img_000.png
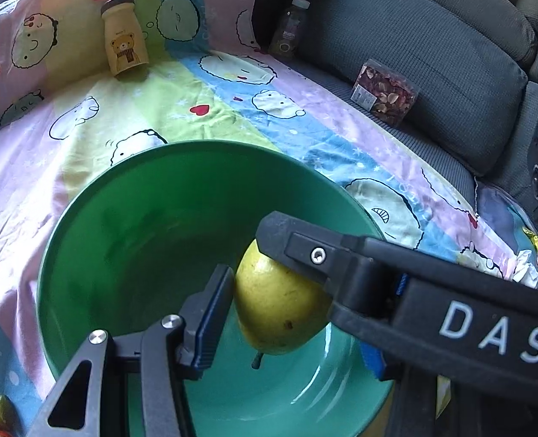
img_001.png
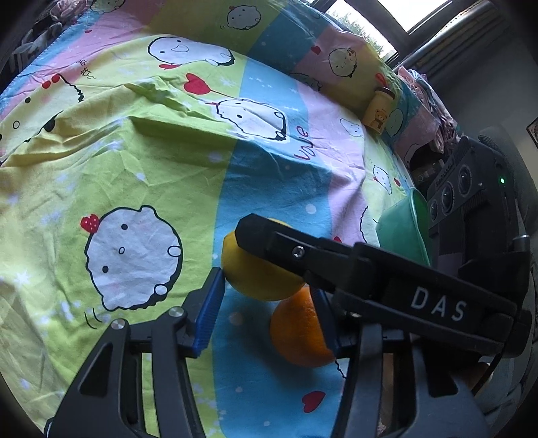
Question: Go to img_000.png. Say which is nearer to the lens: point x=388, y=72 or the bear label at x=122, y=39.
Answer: the bear label at x=122, y=39

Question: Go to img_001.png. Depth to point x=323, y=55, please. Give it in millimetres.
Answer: roughly 370 mm

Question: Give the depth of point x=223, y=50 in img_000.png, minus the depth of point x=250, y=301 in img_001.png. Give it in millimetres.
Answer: 325 mm

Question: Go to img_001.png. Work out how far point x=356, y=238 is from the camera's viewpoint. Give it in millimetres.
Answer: roughly 221 mm

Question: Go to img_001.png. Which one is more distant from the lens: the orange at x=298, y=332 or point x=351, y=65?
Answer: point x=351, y=65

